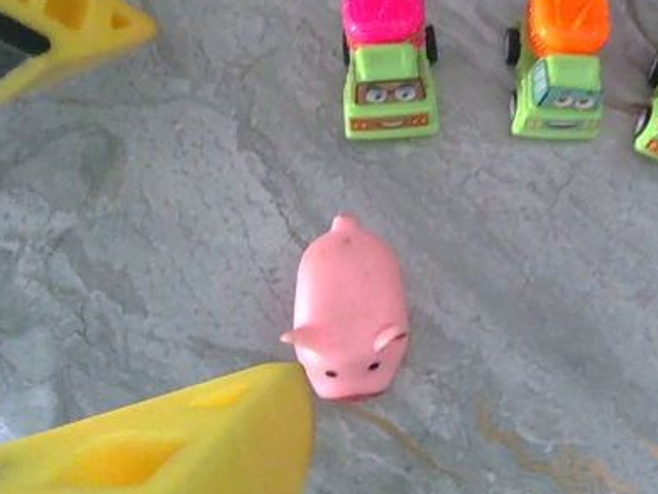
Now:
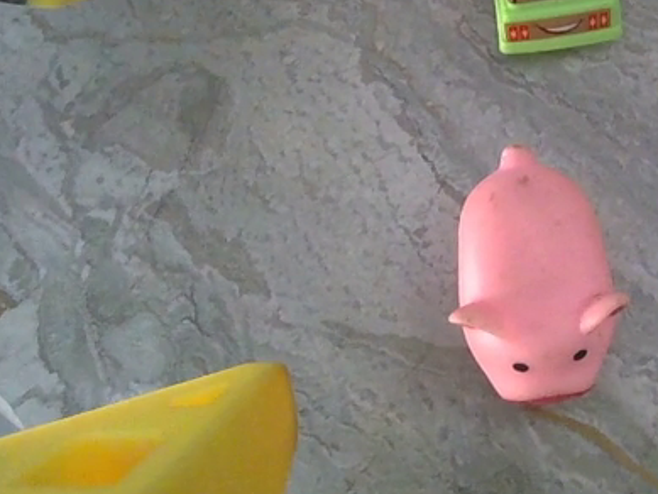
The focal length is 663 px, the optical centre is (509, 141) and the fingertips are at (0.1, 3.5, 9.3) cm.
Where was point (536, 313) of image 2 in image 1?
[344, 336]
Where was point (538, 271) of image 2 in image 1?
[349, 307]
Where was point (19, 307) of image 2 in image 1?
out of view
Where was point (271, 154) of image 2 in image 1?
[157, 203]
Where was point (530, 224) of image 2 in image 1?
[347, 273]
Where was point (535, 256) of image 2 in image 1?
[348, 296]
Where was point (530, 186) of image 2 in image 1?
[350, 245]
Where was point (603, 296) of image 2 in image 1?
[391, 326]
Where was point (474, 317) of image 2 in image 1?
[299, 337]
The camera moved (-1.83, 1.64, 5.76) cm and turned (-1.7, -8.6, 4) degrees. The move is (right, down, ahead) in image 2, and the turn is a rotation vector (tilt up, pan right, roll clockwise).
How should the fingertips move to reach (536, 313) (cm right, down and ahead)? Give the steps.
In image 1: (344, 336)
Lens distortion: small
Corrected for the turn = (344, 336) rotated by (1.7, 8.6, -4) degrees = (460, 318)
Shift in x = 460 - 536 = -76 px
Pixels from centre = 460 - 509 = -49 px
Depth = (focal length * move right - pixels from centre * move ahead) / shift = (663 * (-1.83) - (-49) * 5.76) / (-76) = (-1213.29 - (-282.24)) / (-76) = -931.05 / (-76) = 12.3 cm
Right of the camera = (x - centre x) * depth / focal length = (536 - 509) * 12.3 / 663 = 0.5 cm
Down from the camera = (y - centre y) * depth / focal length = (313 - 141) * 12.3 / 663 = 3.2 cm
Offset = (right, down, depth) - fingertips = (0.5, 3.2, 12.3) - (0.1, 3.5, 9.3) = (0.4, -0.3, 3.0) cm
Is that point where the fingertips would close? no
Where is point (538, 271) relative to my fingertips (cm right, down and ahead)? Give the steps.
In image 1: (349, 307)
Lens distortion: small
Corrected for the turn = (349, 307) rotated by (1.7, 8.6, -4) degrees = (463, 290)
Shift in x = 463 - 538 = -75 px
Pixels from centre = 463 - 509 = -46 px
Depth = (focal length * move right - pixels from centre * move ahead) / shift = (663 * (-1.83) - (-46) * 5.76) / (-75) = (-1213.29 - (-264.96)) / (-75) = -948.33 / (-75) = 12.6 cm
Right of the camera = (x - centre x) * depth / focal length = (538 - 509) * 12.6 / 663 = 0.6 cm
Down from the camera = (y - centre y) * depth / focal length = (271 - 141) * 12.6 / 663 = 2.5 cm
Offset = (right, down, depth) - fingertips = (0.6, 2.5, 12.6) - (0.1, 3.5, 9.3) = (0.5, -1.0, 3.3) cm
Is that point where the fingertips would close? no
